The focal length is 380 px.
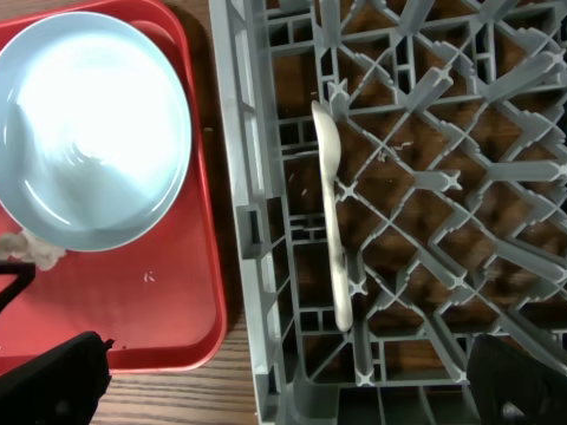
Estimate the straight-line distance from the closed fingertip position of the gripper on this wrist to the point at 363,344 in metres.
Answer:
0.166

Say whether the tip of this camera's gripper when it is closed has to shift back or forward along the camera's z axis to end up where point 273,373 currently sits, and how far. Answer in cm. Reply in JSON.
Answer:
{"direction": "forward", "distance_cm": 12.9}

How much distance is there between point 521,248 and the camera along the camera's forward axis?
229 millimetres

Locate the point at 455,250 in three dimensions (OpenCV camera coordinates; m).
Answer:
(0.126, 0.028, 0.279)

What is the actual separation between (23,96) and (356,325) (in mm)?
329

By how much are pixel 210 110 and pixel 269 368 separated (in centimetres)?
19.7

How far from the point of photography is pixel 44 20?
29.3 centimetres

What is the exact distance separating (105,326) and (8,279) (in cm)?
9.3

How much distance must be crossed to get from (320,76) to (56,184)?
0.239 metres

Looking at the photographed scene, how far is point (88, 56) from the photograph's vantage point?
307 mm

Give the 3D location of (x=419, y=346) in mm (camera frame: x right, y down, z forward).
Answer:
(103, 101, 287)

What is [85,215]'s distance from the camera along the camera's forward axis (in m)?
0.324

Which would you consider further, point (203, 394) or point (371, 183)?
point (203, 394)

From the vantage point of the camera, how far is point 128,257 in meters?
0.324

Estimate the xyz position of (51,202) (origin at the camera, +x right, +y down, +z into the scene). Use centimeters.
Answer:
(-19.9, -0.9, 32.9)

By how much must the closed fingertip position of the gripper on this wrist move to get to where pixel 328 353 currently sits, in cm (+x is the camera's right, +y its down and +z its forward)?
(3.4, 7.4, 20.0)

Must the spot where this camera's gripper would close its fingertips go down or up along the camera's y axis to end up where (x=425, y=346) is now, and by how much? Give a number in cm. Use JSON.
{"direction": "down", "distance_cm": 6.6}

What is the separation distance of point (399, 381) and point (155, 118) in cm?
27.4

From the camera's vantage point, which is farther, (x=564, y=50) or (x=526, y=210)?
(x=526, y=210)

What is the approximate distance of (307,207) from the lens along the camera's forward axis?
290 millimetres

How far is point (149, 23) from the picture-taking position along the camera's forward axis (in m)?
0.301

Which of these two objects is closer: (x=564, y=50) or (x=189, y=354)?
(x=564, y=50)

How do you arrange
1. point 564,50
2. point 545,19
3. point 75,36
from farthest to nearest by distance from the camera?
point 75,36
point 545,19
point 564,50

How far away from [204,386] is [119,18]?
12.23 inches

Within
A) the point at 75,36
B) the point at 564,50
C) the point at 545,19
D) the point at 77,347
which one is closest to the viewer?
the point at 77,347

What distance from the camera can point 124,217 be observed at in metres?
0.317

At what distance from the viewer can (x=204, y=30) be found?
11.65 inches
